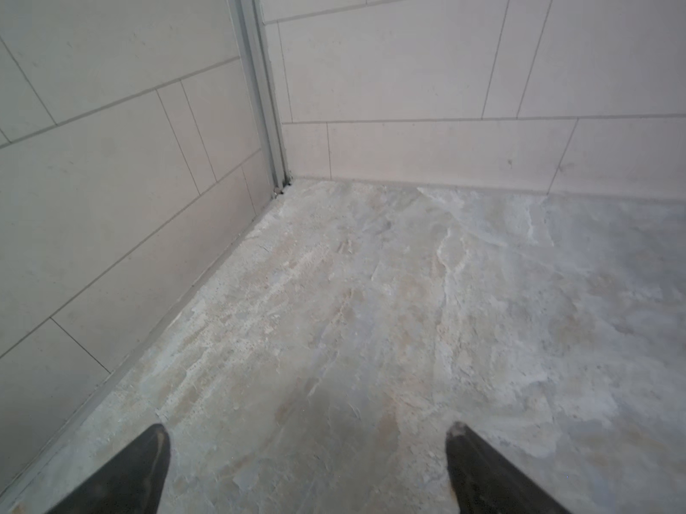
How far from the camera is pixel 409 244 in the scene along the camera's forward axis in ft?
1.11

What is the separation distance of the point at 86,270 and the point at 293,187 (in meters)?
0.29

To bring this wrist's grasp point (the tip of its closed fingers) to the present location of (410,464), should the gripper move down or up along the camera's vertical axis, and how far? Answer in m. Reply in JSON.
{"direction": "down", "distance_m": 0.065}

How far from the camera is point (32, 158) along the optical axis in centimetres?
20.7

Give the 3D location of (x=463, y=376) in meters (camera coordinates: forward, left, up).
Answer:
(0.222, -0.088, -0.083)

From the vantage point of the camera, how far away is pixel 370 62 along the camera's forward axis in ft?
1.31

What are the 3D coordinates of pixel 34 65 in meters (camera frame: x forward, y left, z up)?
(0.205, 0.244, 0.143)

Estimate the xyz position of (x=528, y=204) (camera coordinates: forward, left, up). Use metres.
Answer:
(0.382, -0.219, 0.058)

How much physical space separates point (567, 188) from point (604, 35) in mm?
152

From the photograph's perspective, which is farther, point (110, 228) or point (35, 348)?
point (110, 228)

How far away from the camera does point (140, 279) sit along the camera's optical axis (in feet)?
1.00

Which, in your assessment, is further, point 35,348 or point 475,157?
point 475,157

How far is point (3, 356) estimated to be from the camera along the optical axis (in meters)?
0.20

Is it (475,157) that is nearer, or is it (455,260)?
(455,260)

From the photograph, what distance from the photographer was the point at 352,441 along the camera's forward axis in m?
0.19

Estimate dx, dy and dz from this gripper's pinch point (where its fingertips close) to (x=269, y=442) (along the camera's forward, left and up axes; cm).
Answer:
(9.8, 3.8, -6.4)

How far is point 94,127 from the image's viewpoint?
0.25m

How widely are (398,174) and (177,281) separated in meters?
0.36

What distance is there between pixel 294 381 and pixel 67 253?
9.28 inches

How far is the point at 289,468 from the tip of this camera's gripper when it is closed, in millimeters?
115

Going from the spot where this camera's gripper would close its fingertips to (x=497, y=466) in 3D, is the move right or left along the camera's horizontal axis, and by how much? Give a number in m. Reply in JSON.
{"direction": "right", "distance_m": 0.051}

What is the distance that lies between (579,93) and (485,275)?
0.23 meters

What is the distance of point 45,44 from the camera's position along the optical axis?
0.21m

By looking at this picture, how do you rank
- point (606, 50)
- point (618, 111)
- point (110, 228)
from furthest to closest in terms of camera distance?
point (618, 111)
point (606, 50)
point (110, 228)

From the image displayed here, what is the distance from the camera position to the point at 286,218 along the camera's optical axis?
397mm

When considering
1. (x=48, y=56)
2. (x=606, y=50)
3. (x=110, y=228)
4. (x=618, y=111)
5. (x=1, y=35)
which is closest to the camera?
(x=1, y=35)

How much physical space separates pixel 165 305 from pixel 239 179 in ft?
0.69
